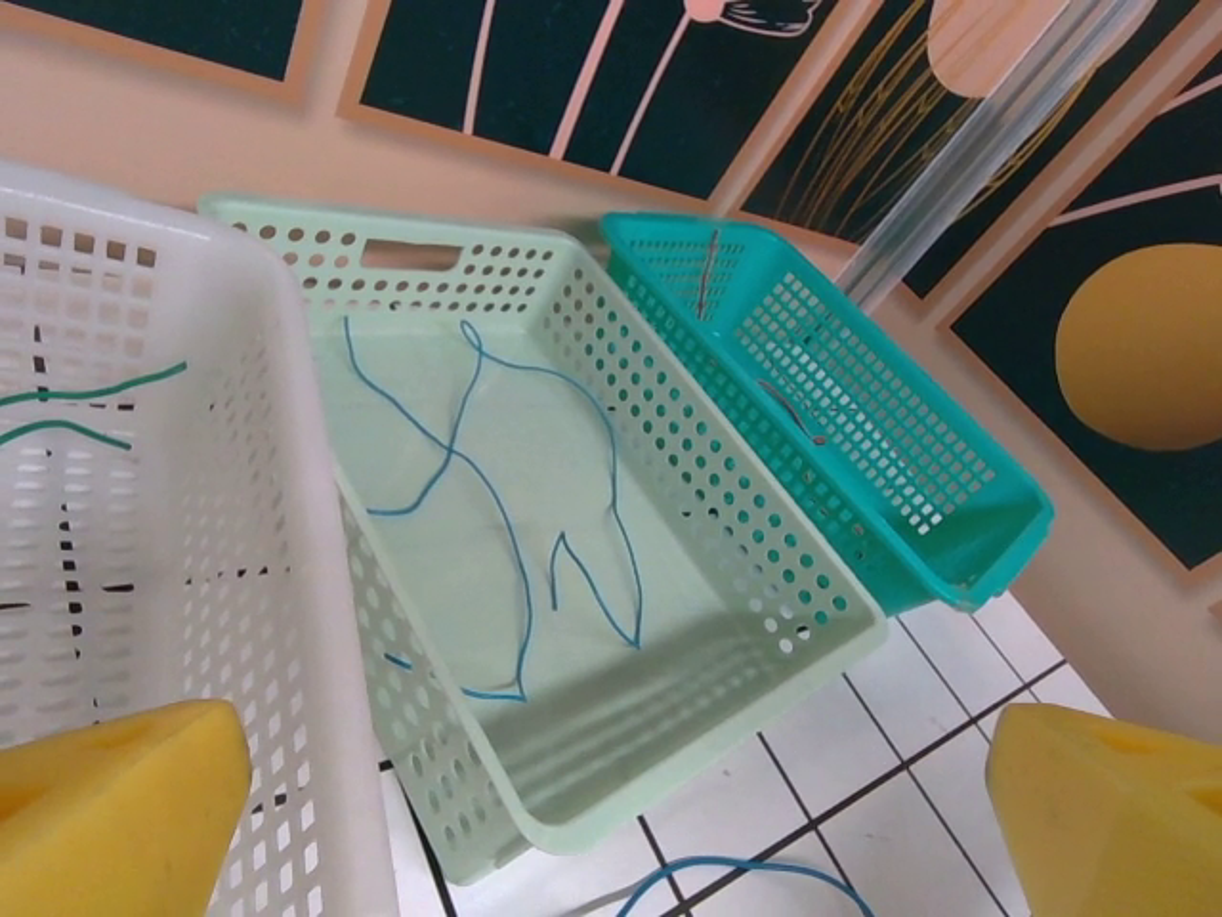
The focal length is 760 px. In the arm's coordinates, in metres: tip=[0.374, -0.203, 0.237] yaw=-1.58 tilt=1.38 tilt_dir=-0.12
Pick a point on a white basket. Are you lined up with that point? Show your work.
White basket: at (176, 572)
Spot straight below the gripper: below the picture
Gap right in the picture ≈ -0.086 m
Gap up in the picture ≈ 0.154 m
Picture right, in the arm's axes = (cos(yaw), sin(yaw)) = (cos(-1.58), sin(-1.58)) = (-0.009, -1.000)
Picture up, in the arm's axes = (-sin(yaw), cos(yaw)) = (1.000, -0.009)
Move = gap right · picture right + gap up · picture up = -0.086 · (-0.009, -1.000) + 0.154 · (1.000, -0.009) = (0.155, 0.085) m
Target = tip + move = (0.374, -0.203) + (0.155, 0.085) = (0.529, -0.118) m
Length of the move = √(0.155² + 0.085²) = 0.177 m
Lined up (within 0.02 m)? 0.177 ≥ 0.02, so no
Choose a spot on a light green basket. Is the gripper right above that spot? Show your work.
Light green basket: at (757, 616)
Spot straight below the gripper: below the picture
Gap right in the picture ≈ 0.210 m
Gap up in the picture ≈ 0.245 m
Picture right, in the arm's axes = (cos(yaw), sin(yaw)) = (cos(-1.58), sin(-1.58)) = (-0.009, -1.000)
Picture up, in the arm's axes = (-sin(yaw), cos(yaw)) = (1.000, -0.009)
Move = gap right · picture right + gap up · picture up = 0.210 · (-0.009, -1.000) + 0.245 · (1.000, -0.009) = (0.243, -0.212) m
Target = tip + move = (0.374, -0.203) + (0.243, -0.212) = (0.617, -0.415) m
Length of the move = √(0.243² + (-0.212)²) = 0.322 m
Lined up (within 0.02 m)? 0.322 ≥ 0.02, so no
